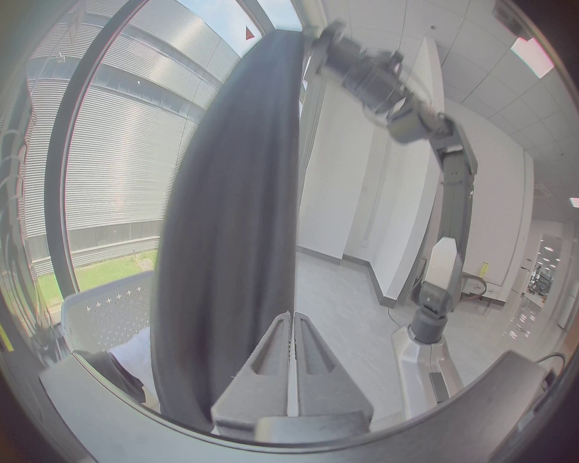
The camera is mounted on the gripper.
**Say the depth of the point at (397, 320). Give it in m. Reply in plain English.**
From the lens, the point at (397, 320) is about 1.05m away.

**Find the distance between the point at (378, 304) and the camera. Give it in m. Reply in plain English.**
In this image, the depth of the point at (378, 304) is roughly 1.26m.

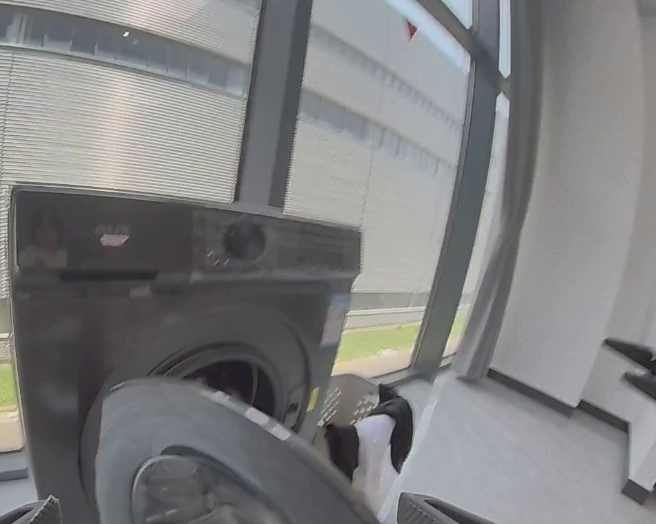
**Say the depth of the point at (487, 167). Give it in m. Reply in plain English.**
From the lens, the point at (487, 167) is about 2.20m away.

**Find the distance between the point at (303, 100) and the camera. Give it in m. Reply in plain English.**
In this image, the depth of the point at (303, 100) is roughly 1.25m.

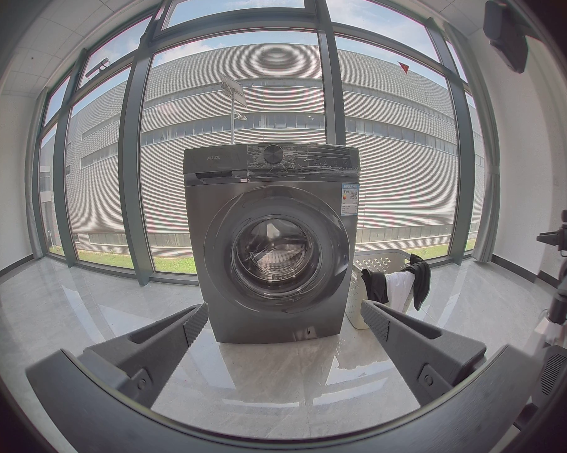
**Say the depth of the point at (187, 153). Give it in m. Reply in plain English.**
From the lens, the point at (187, 153) is about 0.46m away.

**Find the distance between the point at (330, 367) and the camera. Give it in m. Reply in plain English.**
In this image, the depth of the point at (330, 367) is roughly 0.55m.

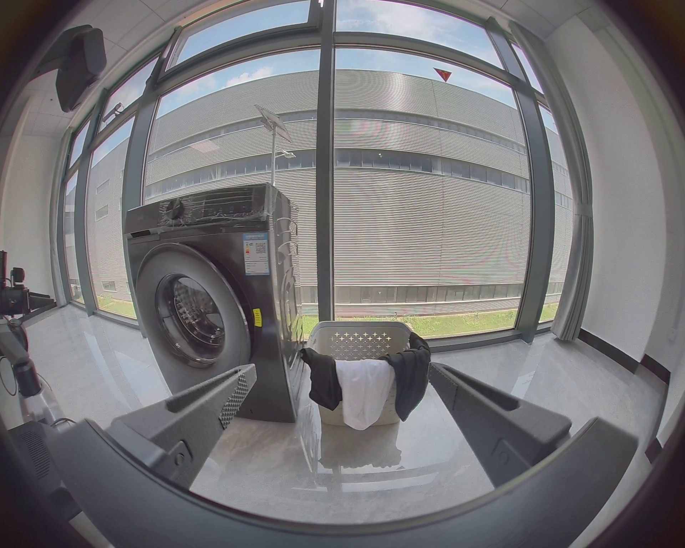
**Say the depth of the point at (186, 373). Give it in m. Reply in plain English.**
From the lens, the point at (186, 373) is about 0.54m away.

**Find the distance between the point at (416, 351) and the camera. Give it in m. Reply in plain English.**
In this image, the depth of the point at (416, 351) is roughly 0.53m.

